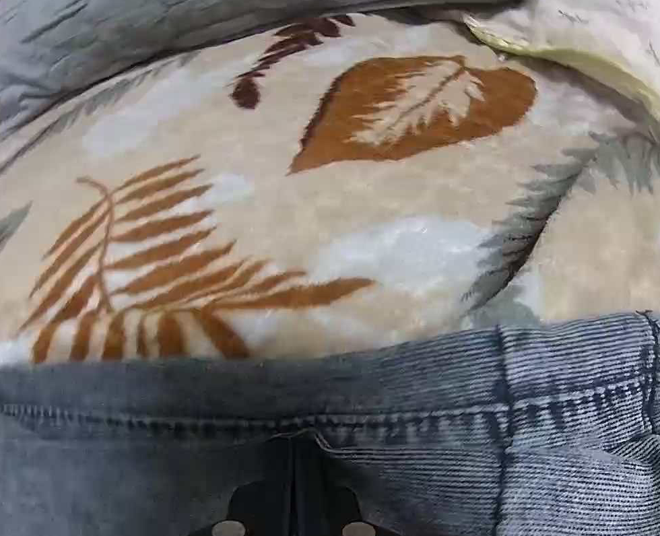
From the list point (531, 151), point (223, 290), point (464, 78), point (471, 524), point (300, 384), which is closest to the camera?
point (471, 524)

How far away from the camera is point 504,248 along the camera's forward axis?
144 millimetres

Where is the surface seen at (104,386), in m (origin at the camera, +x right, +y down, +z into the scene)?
(-0.073, 0.036, 0.116)

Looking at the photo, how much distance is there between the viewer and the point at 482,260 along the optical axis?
0.466ft

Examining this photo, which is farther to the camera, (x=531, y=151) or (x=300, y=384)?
(x=531, y=151)

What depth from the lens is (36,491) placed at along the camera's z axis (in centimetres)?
9.7

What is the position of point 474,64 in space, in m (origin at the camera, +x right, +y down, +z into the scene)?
(0.098, -0.141, 0.246)

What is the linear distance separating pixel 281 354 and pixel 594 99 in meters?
0.242

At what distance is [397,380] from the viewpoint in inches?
4.03

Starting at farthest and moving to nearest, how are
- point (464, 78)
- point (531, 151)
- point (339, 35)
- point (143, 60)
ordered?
1. point (143, 60)
2. point (339, 35)
3. point (464, 78)
4. point (531, 151)

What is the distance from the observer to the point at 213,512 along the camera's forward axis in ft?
0.306

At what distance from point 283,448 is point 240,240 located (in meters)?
0.091

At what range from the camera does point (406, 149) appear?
193mm

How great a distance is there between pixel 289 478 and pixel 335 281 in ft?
0.240

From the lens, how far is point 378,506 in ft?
0.293

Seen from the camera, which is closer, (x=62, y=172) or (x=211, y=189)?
(x=211, y=189)

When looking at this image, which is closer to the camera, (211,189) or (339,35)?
(211,189)

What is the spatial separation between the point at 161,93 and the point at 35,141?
0.133 meters

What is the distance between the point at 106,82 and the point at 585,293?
1.290 ft

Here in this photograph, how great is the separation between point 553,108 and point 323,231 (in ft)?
0.547

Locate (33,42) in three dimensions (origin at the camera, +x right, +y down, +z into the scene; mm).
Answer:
(-264, -231, 272)

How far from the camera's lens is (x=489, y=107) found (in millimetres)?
213

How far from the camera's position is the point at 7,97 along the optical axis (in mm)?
307
